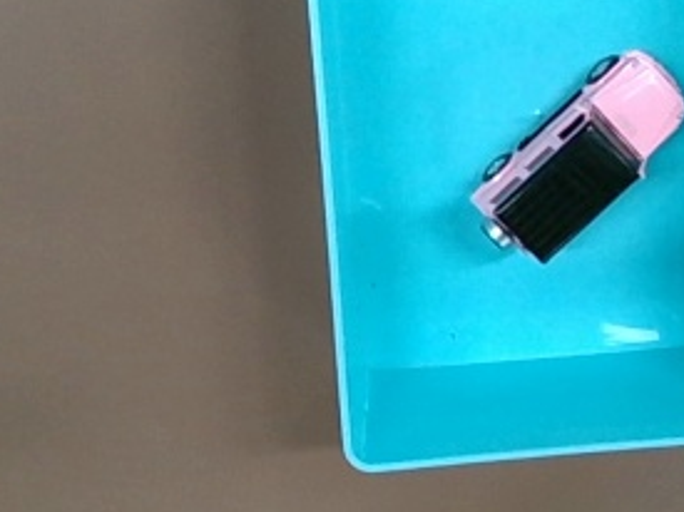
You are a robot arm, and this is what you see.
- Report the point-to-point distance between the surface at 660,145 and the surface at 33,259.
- 368 millimeters.
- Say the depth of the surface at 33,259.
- 565 millimeters.
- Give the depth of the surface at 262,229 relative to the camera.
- 561 millimeters.
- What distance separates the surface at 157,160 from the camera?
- 548 millimeters.
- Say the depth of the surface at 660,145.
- 544 millimeters.
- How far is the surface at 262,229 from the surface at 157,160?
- 71 millimeters.
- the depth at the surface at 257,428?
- 599 millimeters.
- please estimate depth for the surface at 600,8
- 523 millimeters.
